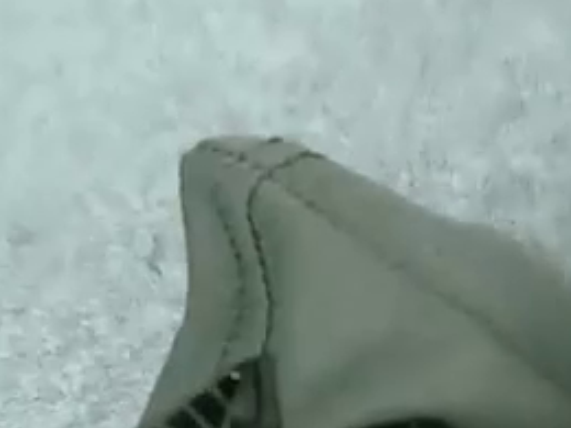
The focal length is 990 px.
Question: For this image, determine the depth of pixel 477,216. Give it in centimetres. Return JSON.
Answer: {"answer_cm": 40.0}

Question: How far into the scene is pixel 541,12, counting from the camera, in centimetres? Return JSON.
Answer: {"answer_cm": 44.9}

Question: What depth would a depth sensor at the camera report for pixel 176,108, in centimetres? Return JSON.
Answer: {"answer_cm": 46.3}

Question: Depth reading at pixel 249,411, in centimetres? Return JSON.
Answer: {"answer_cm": 12.4}

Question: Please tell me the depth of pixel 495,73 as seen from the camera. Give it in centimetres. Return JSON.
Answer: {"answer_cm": 43.7}

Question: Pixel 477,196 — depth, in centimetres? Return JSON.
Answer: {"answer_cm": 40.5}

